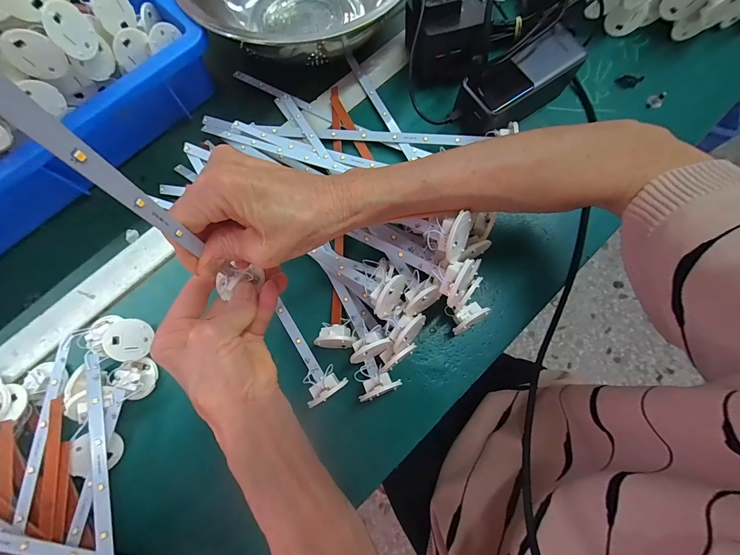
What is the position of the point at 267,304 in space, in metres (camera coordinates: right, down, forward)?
(-0.080, 0.021, 0.251)

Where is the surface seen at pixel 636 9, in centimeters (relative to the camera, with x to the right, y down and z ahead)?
(30.6, -30.8, 37.2)

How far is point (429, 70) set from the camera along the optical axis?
0.369 meters

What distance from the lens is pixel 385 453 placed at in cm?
28.4

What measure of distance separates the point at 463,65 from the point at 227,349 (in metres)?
0.372

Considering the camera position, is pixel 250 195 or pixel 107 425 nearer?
pixel 250 195

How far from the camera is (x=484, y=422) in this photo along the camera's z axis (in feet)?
1.306

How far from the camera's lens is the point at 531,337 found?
1056 mm

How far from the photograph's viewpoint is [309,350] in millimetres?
292

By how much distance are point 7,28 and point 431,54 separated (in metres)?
0.371

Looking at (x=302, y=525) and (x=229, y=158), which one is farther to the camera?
(x=302, y=525)

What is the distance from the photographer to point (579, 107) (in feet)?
1.230

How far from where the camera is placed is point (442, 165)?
211 millimetres

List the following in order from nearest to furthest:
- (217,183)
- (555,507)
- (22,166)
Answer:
(217,183) → (555,507) → (22,166)

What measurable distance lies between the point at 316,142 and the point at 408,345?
23.2 cm

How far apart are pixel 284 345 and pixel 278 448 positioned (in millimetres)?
94

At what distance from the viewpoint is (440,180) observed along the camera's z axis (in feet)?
0.686

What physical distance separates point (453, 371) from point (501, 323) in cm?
6.8

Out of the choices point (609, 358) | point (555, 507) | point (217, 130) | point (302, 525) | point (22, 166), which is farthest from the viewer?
point (609, 358)

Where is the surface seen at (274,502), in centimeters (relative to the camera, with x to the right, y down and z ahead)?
(-6.4, 15.1, 21.7)

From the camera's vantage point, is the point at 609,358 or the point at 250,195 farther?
the point at 609,358

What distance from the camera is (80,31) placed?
27.3 centimetres

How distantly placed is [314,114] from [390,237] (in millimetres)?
192
